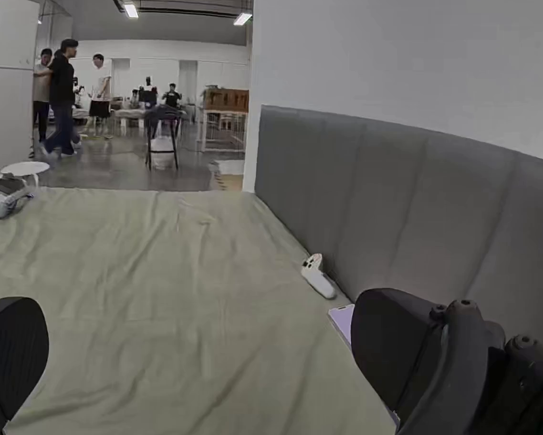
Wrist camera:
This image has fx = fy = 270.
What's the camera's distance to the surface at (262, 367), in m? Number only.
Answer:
0.410
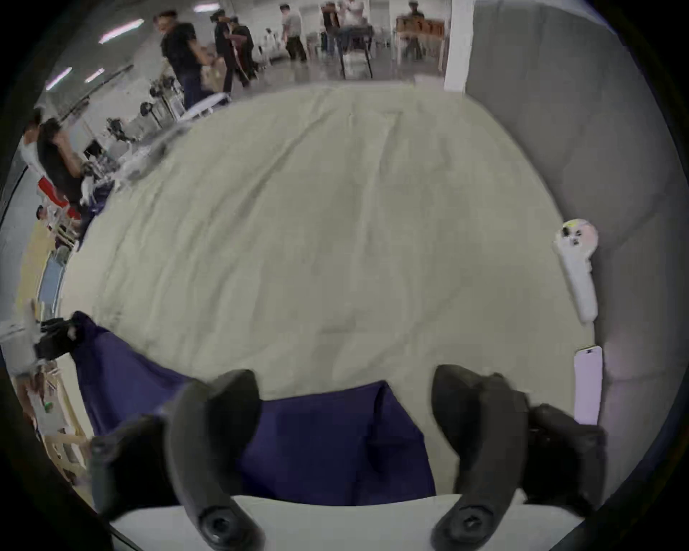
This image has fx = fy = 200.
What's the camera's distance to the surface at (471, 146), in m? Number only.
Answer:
0.247
